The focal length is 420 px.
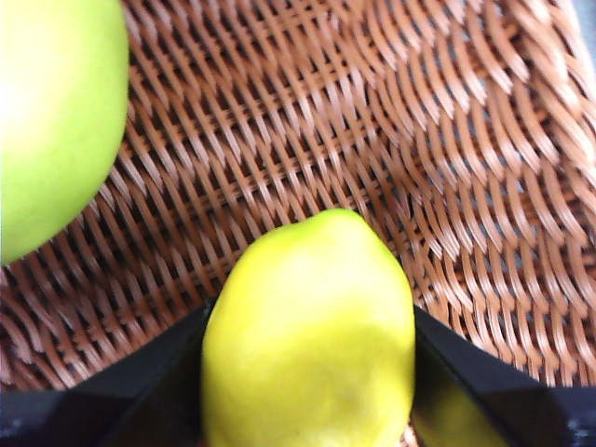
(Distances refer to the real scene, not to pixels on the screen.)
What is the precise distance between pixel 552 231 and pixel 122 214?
0.13 metres

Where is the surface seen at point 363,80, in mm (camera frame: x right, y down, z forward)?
(21, -50, 149)

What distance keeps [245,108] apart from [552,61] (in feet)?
0.30

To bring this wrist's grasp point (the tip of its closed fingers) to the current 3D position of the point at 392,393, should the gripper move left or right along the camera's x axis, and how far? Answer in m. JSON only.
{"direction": "right", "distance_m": 0.019}

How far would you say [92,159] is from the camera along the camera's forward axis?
9.5cm

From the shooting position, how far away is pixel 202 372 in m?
0.10

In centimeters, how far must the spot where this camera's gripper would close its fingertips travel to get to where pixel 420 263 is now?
4.9

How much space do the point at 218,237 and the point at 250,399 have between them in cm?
6.8

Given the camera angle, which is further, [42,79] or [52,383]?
[52,383]

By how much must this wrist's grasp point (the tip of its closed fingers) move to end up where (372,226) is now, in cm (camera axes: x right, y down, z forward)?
(2.5, -2.6, 2.0)

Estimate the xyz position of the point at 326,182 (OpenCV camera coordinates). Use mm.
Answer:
(8, -15, 150)

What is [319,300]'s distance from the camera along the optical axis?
0.09 m

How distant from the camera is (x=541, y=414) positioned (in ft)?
0.20

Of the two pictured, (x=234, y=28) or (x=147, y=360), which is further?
(x=234, y=28)

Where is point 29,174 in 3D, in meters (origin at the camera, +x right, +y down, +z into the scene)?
(-0.055, -0.010, 0.085)

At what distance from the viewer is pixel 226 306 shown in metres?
0.10

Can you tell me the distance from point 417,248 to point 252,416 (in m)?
0.09

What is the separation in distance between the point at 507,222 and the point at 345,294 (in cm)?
6.6

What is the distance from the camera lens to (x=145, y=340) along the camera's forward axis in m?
0.14

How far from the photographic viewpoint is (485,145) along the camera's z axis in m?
0.12

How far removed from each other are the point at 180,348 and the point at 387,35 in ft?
0.37

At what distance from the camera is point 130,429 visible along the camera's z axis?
77 mm

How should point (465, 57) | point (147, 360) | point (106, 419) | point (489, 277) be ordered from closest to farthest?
1. point (106, 419)
2. point (147, 360)
3. point (465, 57)
4. point (489, 277)

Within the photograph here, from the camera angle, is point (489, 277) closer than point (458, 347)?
No

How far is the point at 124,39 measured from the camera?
9.8cm

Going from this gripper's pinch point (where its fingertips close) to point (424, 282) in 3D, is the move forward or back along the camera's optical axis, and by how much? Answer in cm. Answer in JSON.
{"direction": "forward", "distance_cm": 2.2}

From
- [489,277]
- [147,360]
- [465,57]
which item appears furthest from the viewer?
[489,277]
